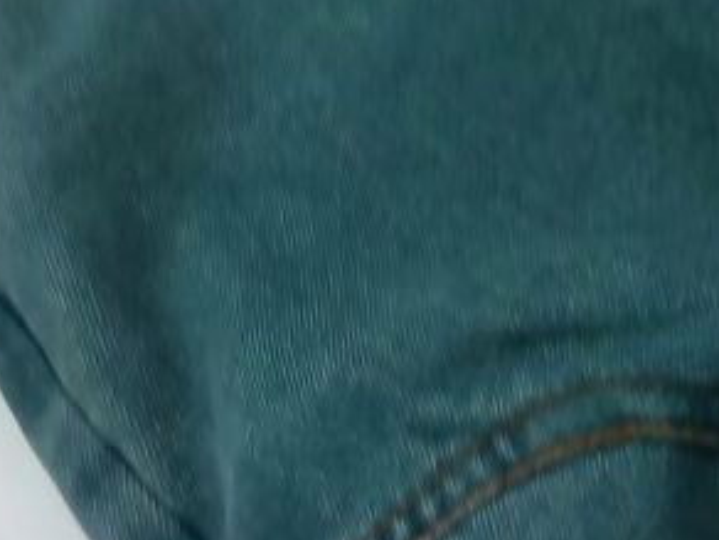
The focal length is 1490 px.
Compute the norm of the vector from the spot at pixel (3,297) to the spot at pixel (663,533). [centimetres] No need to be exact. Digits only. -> 14
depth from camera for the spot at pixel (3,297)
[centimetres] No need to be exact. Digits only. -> 30
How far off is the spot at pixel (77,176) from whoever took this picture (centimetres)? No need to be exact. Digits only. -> 30
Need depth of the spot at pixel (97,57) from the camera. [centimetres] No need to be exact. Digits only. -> 31
